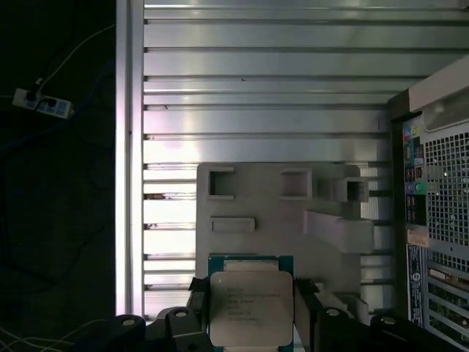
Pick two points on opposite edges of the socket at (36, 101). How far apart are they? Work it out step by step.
Real span ≈ 24.0 cm
Edge pixels: (14, 96), (71, 111)
Span in the image = √((71 - 14)² + (111 - 96)²) = 59 px
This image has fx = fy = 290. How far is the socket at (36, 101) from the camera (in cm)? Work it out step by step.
Depth = focal length × real span / span in the image = 290 × 24.0 / 59 = 118.0 cm
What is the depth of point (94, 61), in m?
1.21
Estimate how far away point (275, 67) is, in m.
0.40
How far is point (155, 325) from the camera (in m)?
0.11
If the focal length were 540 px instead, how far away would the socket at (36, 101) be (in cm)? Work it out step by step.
Depth = focal length × real span / span in the image = 540 × 24.0 / 59 = 219.7 cm
